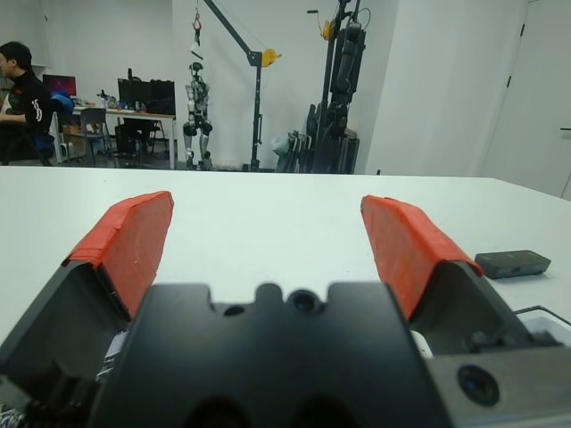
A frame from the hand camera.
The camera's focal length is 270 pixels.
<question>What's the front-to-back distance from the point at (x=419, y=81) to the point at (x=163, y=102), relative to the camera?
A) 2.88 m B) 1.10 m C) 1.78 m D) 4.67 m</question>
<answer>B)</answer>
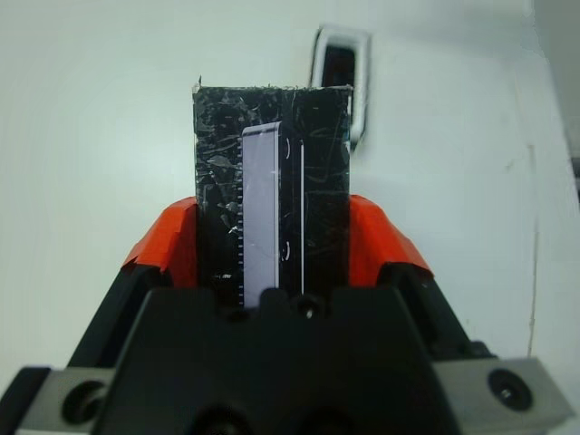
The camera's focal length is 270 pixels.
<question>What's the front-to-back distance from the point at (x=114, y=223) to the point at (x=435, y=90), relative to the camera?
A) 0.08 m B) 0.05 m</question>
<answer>B)</answer>
